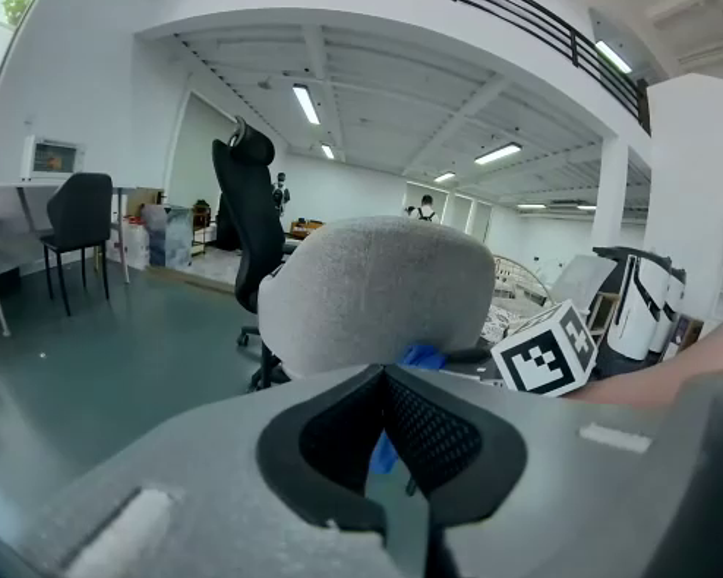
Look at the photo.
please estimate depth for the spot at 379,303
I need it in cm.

24.9 centimetres

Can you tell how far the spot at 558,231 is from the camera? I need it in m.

4.631 metres

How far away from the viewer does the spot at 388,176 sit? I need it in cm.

489.9 centimetres

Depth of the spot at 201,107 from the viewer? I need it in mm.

2388 millimetres

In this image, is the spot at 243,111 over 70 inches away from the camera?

yes

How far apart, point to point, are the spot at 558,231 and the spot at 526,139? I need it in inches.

147.2 inches

